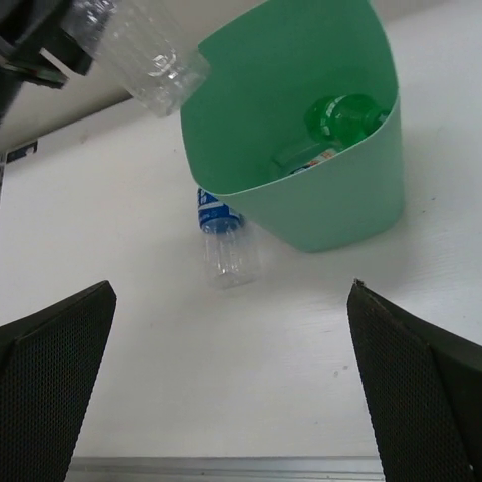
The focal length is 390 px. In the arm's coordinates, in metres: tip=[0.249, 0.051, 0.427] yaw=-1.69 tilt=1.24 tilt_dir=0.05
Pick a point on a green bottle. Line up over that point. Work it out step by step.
Green bottle: pixel (340, 121)
Going straight down, the gripper lands at: (376, 350)
Error right in the picture ≈ 0.000 m
Error up in the picture ≈ 0.256 m
Picture right, in the arm's axes = (cos(yaw), sin(yaw)) = (cos(-1.69), sin(-1.69)) = (-0.119, -0.993)
Picture up, in the arm's axes = (-sin(yaw), cos(yaw)) = (0.993, -0.119)
Move = error right × picture right + error up × picture up = 0.000 × (-0.119, -0.993) + 0.256 × (0.993, -0.119) = (0.254, -0.030) m
New position = tip + move = (0.249, 0.051) + (0.254, -0.030) = (0.503, 0.021) m
Length of the move = √(0.254² + (-0.030)²) = 0.256 m
Lined up before moving (within 0.02 m)? 0.256 ≥ 0.02, so no
